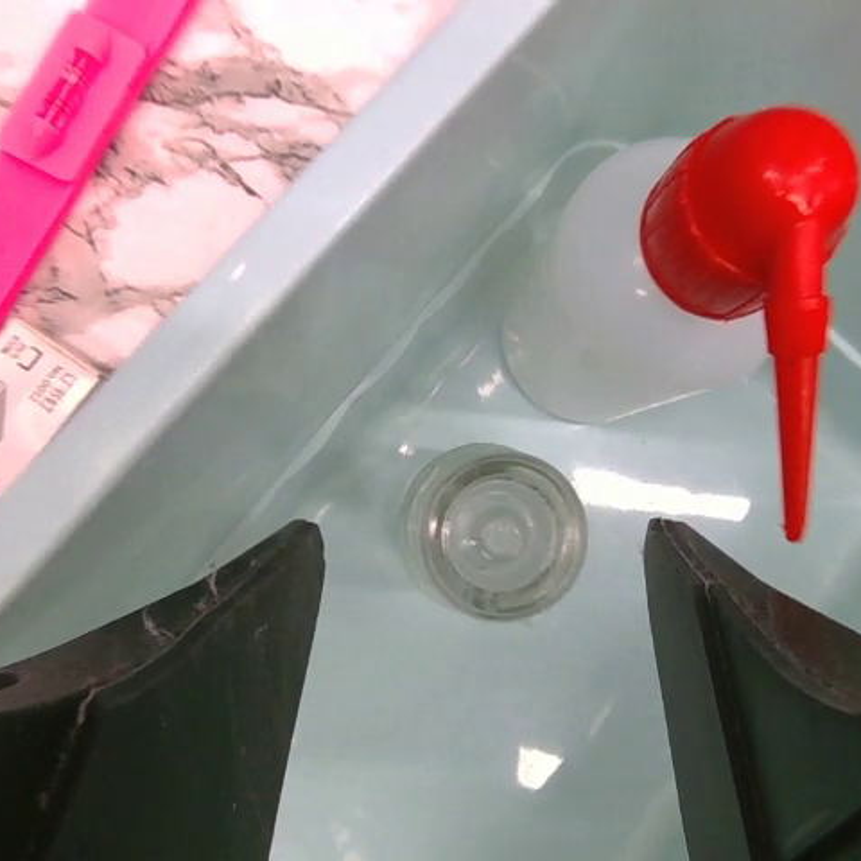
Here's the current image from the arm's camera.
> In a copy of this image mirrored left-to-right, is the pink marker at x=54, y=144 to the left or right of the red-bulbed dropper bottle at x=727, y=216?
right
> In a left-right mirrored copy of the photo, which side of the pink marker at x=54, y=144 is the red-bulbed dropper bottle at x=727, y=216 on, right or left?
left
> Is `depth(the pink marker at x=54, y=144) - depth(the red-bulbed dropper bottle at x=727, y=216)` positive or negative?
positive
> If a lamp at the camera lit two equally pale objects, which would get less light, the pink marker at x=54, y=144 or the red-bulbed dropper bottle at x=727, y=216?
the pink marker
